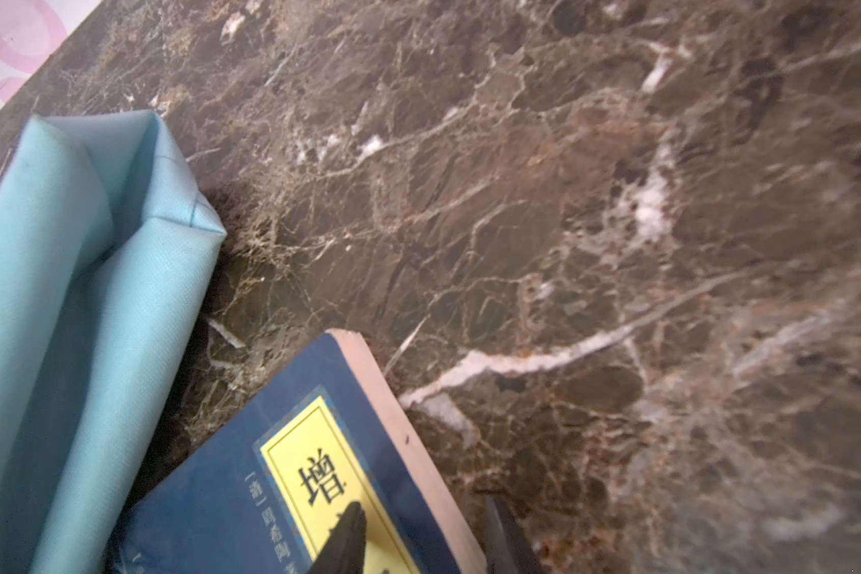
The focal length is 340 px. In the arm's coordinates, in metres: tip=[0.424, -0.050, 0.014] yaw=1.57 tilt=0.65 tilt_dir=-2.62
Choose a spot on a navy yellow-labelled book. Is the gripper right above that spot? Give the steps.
Navy yellow-labelled book: pixel (200, 523)
Going straight down, the gripper lands at: (421, 489)
Error right in the image ≈ -0.080 m
Error up in the image ≈ -0.019 m
Image right, in the arm's axes = (cos(yaw), sin(yaw)) = (cos(1.57), sin(1.57)) = (0.001, 1.000)
Image up, in the arm's axes = (-sin(yaw), cos(yaw)) = (-1.000, 0.001)
Move = error right × image right + error up × image up = -0.080 × (0.001, 1.000) + (-0.019) × (-1.000, 0.001) = (0.019, -0.080) m
Target = tip + move = (0.424, -0.050) + (0.019, -0.080) = (0.443, -0.130) m
Distance to move = √(0.019² + (-0.080)²) = 0.082 m
Lined up (within 0.02 m)? 0.082 ≥ 0.02, so no
